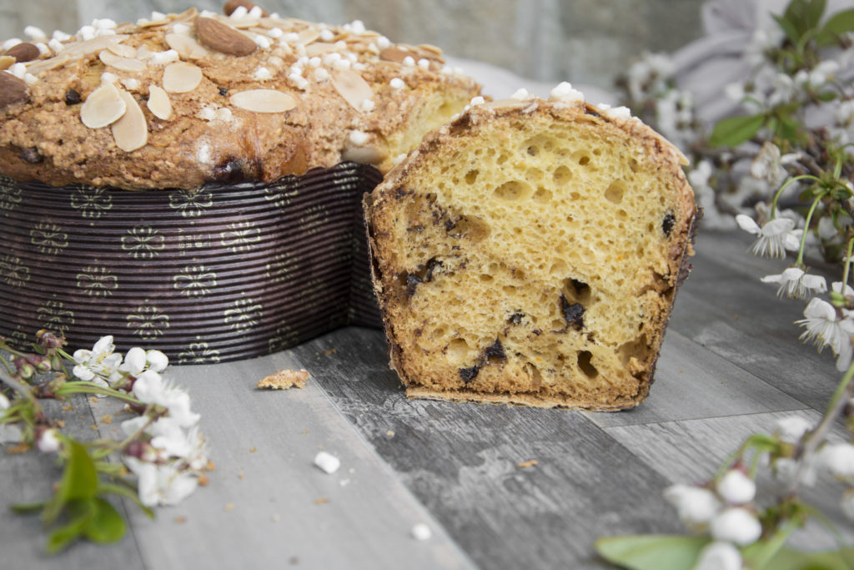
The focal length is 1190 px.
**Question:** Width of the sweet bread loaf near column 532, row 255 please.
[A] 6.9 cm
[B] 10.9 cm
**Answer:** B

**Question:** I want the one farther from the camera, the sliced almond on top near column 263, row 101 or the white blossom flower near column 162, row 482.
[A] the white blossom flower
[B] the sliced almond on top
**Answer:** B

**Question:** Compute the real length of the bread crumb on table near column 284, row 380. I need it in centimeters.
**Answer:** 1.8 cm

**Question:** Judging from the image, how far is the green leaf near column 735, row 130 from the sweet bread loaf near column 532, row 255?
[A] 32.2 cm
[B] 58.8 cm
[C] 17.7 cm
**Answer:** C

